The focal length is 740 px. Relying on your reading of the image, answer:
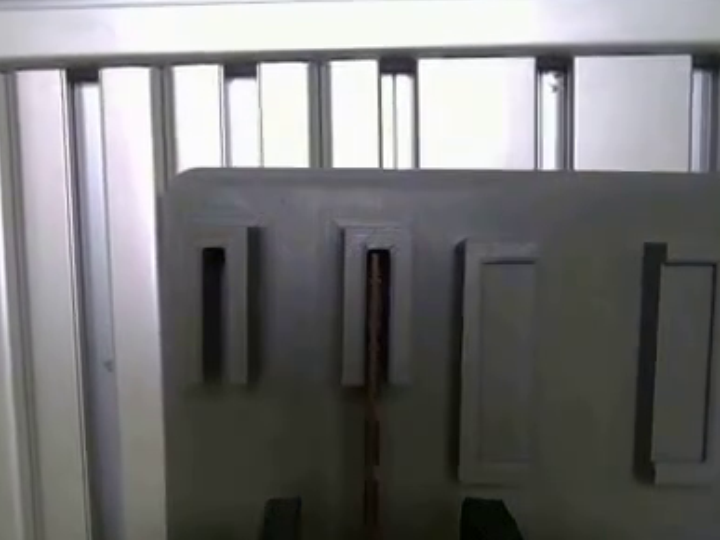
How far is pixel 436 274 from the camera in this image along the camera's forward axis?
18.0 centimetres

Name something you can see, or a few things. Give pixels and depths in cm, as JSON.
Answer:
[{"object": "grey holder tray", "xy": [566, 213], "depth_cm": 18.2}]

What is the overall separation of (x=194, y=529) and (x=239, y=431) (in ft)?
0.094

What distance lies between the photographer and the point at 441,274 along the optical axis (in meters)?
0.180

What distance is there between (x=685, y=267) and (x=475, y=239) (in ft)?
0.164

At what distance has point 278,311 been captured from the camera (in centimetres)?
17.9

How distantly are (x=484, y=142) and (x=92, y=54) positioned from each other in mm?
101

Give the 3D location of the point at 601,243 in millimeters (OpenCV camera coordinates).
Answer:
(59, -6, 182)

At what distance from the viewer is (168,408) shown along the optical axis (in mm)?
181

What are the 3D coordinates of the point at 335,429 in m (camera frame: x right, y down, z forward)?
(-0.006, 0.040, 0.181)

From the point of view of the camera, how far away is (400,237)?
0.162 m

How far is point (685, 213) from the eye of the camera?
0.602 feet

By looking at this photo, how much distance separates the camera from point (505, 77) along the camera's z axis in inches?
7.48

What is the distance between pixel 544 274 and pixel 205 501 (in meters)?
0.102

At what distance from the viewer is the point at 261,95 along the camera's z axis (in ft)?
0.615
